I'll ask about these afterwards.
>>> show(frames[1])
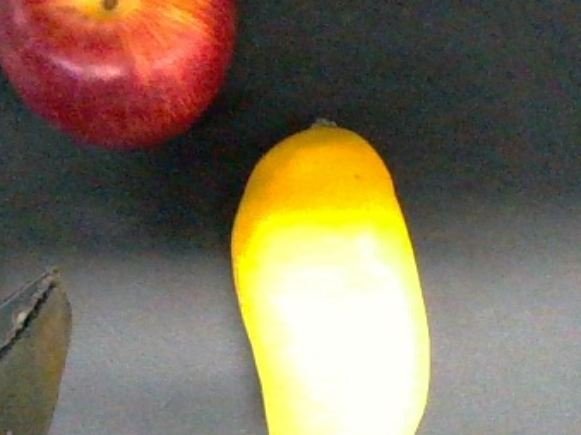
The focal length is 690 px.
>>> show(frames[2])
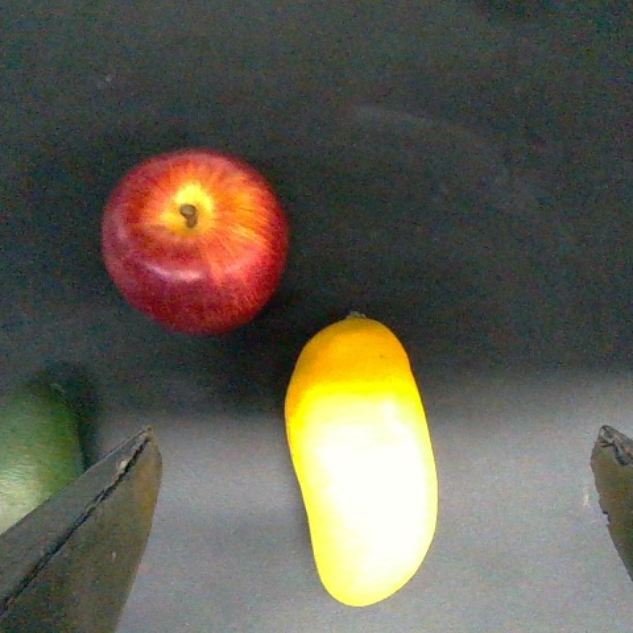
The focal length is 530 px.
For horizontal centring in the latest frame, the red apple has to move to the right.
